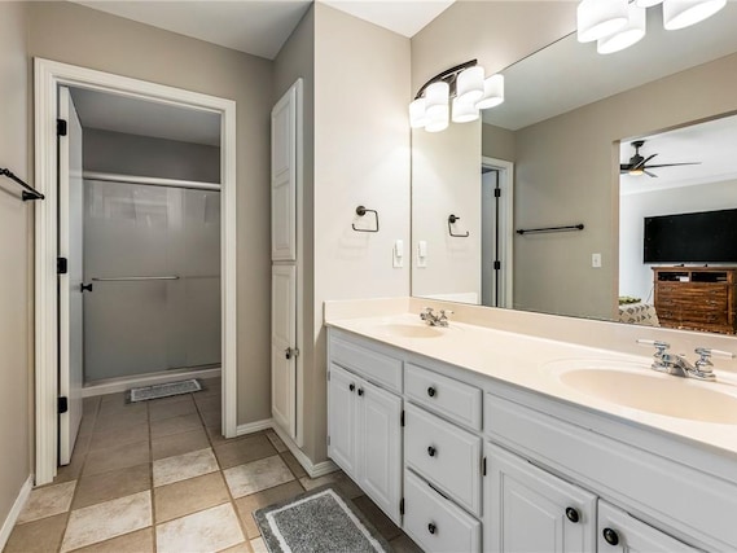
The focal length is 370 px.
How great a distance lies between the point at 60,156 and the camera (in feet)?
6.60

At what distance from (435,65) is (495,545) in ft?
7.29

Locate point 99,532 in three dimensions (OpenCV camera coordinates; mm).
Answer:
(-1143, 1090, 1580)

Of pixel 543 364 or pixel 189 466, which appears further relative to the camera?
pixel 189 466

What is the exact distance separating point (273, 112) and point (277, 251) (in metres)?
0.90

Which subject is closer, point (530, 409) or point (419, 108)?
point (530, 409)

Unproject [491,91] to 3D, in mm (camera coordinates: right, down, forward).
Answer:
(590, -886, 1763)

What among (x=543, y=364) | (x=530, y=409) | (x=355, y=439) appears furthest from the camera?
(x=355, y=439)

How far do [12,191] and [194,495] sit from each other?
1.63 meters

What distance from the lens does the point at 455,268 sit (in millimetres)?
2109

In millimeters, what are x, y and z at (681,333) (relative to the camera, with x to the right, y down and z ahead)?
(996, 181, 1164)

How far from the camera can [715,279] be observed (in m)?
1.12

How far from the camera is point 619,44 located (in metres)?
1.29

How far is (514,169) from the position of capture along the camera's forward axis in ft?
5.73

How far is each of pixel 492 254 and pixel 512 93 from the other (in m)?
0.76

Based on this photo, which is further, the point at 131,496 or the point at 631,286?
the point at 131,496

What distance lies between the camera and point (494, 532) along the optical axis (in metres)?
1.07

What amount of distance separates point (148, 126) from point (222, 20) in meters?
1.68

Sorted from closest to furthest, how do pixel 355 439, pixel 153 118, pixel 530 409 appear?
1. pixel 530 409
2. pixel 355 439
3. pixel 153 118

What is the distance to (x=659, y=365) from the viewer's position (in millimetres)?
1088

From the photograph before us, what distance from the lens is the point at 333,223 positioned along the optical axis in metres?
1.99

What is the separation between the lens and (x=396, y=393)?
4.84 ft

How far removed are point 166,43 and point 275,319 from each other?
179 centimetres
